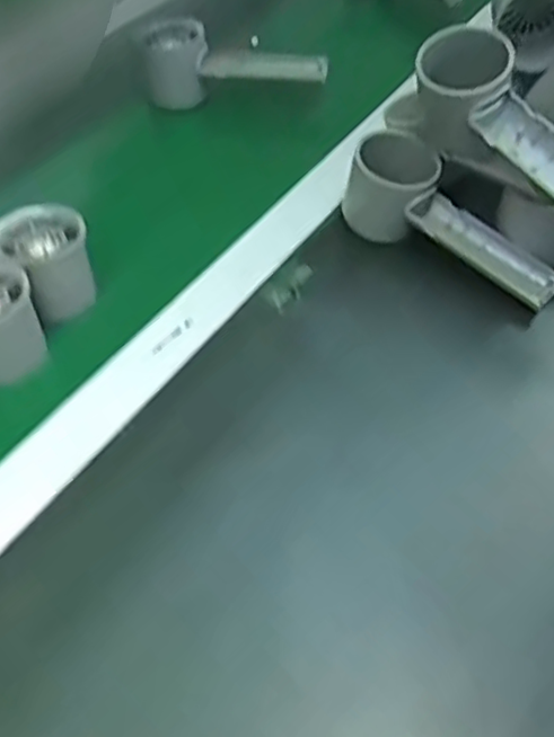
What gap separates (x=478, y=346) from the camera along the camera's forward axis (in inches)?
19.43

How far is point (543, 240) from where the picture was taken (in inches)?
18.65

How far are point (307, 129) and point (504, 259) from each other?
0.236 metres

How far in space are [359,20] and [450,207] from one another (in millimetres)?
416

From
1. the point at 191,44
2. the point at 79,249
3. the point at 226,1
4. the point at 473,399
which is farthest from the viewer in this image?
the point at 226,1

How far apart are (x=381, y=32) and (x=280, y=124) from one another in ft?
0.780

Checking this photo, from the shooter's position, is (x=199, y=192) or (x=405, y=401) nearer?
(x=405, y=401)

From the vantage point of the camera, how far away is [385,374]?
54.4 centimetres

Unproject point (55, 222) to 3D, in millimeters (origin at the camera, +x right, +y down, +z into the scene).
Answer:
(-138, -91, 476)

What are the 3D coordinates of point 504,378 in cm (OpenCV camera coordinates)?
(15.2, 0.6, 49.3)

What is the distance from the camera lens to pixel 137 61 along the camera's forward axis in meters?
0.664

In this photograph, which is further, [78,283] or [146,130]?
[146,130]

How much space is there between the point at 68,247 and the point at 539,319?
0.299 meters

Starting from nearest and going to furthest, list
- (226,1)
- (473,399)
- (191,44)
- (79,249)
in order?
(79,249)
(473,399)
(191,44)
(226,1)

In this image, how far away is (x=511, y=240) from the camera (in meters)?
0.487

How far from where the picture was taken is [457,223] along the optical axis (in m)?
0.502

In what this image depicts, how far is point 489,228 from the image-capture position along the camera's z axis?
0.498m

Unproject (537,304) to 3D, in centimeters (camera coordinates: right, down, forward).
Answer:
(16.4, -4.0, 46.6)

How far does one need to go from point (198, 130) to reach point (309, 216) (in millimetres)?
213

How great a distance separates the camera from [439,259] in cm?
49.0

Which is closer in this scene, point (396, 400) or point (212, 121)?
point (396, 400)

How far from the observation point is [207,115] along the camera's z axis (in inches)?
26.38

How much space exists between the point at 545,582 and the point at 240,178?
0.431 m
